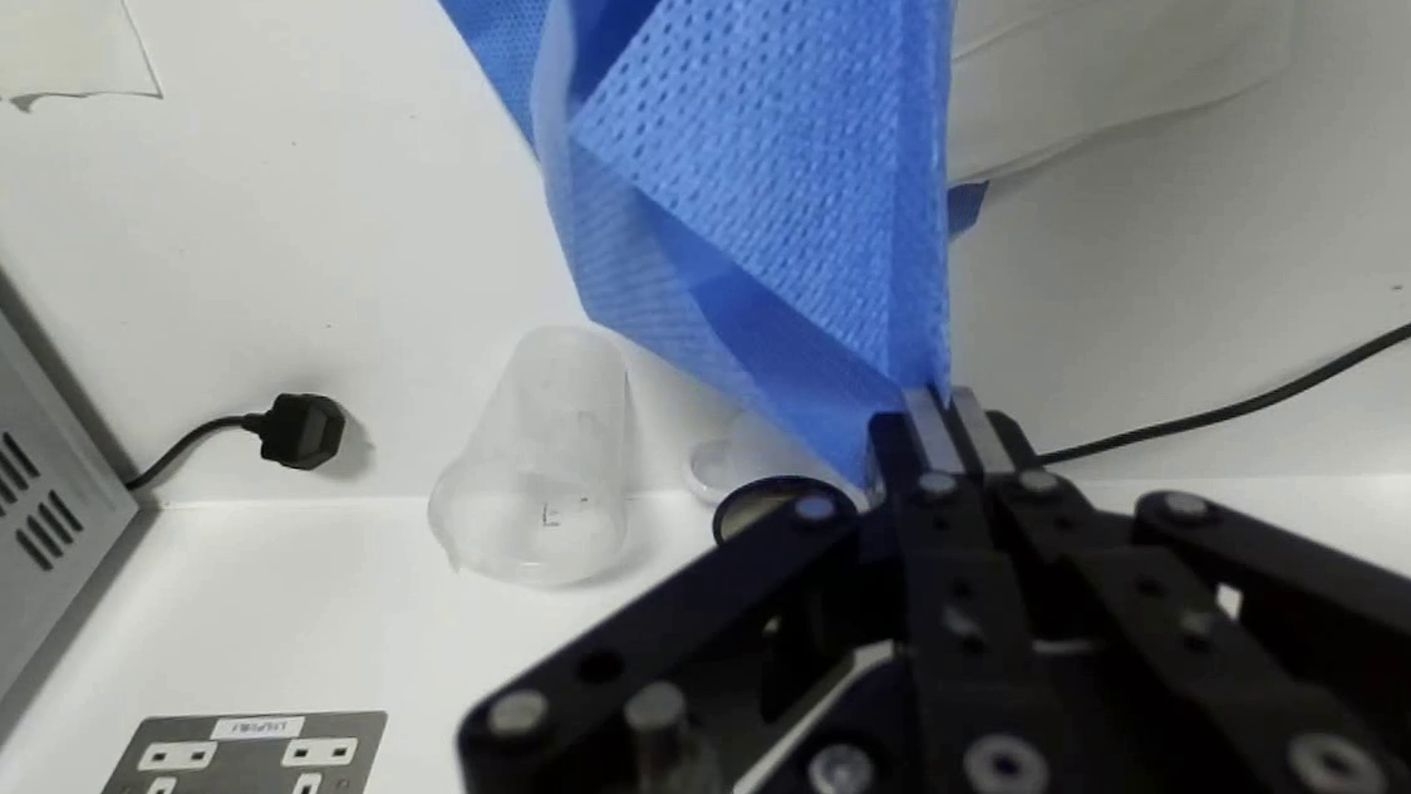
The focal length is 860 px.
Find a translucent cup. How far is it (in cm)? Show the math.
Location: (527, 500)
Endpoints: (527, 334), (527, 583)
Size in pixels = 583 - 334 = 249 px
True size ~ 14.8 cm
Depth = focal length * true size / size in pixels = 860 * 14.8 / 249 = 51.1 cm
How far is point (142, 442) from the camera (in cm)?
58.8
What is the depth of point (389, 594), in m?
0.567
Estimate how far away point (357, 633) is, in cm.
54.7
